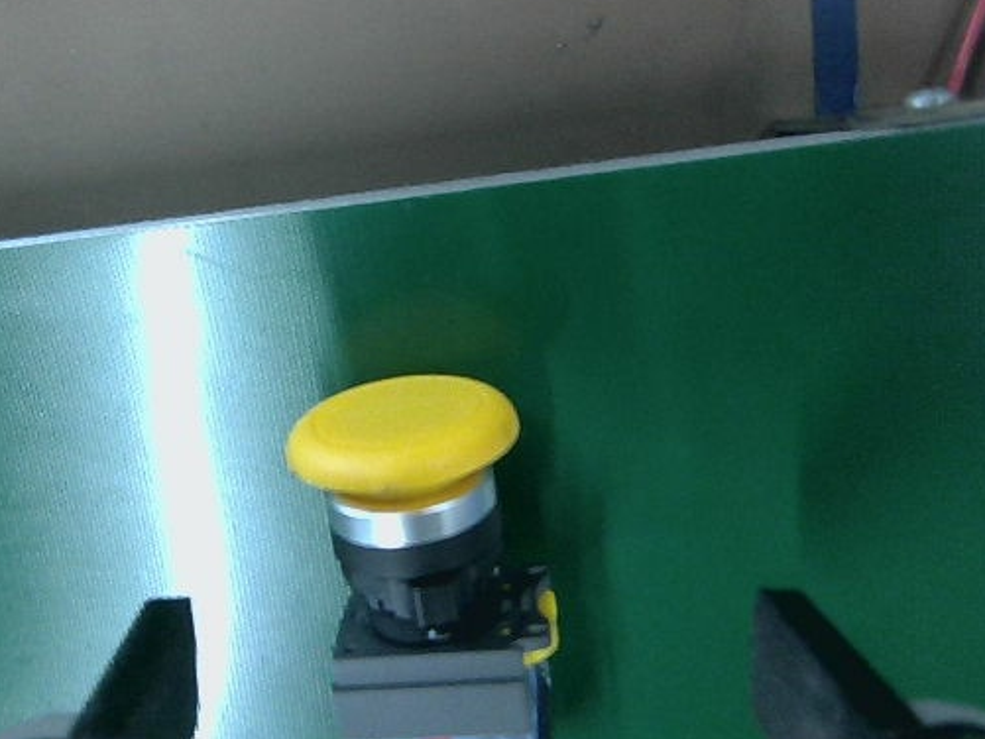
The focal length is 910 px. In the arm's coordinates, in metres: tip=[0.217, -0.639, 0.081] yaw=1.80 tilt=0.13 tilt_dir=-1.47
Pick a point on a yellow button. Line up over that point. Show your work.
Yellow button: at (404, 437)
Where the gripper would land: (468, 614)
Gap right in the image ~ -0.010 m
Gap up in the image ~ 0.032 m
Image right, in the arm's axes = (cos(yaw), sin(yaw)) = (cos(1.80), sin(1.80)) = (-0.227, 0.974)
Image up, in the arm's axes = (-sin(yaw), cos(yaw)) = (-0.974, -0.227)
Move = gap right * image right + gap up * image up = -0.010 * (-0.227, 0.974) + 0.032 * (-0.974, -0.227) = (-0.029, -0.017) m
Goal = tip + move = (0.217, -0.639) + (-0.029, -0.017) = (0.188, -0.656) m
Distance to move = sqrt((-0.029)**2 + (-0.017)**2) = 0.034 m
Lined up before the move (within 0.02 m)? 0.034 >= 0.02, so no
